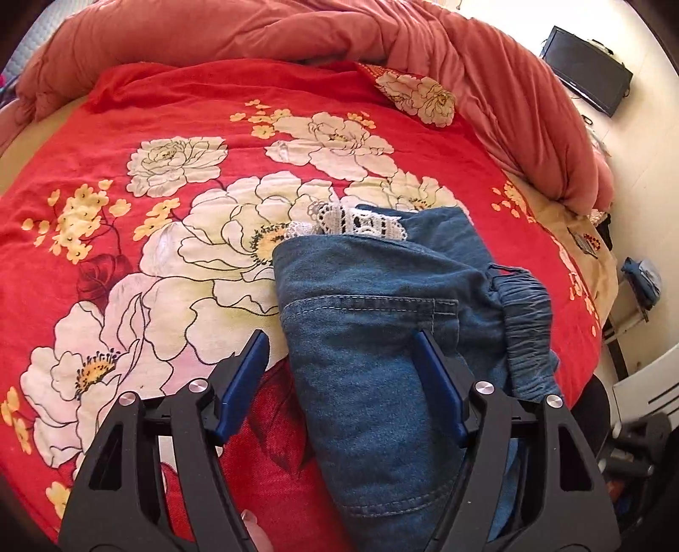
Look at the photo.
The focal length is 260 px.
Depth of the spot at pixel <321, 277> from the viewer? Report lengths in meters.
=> 0.122
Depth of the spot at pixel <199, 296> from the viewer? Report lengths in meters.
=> 0.138
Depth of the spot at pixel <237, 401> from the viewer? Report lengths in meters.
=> 0.074
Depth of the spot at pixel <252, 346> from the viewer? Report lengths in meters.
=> 0.100
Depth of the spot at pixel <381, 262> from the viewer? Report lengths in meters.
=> 0.133
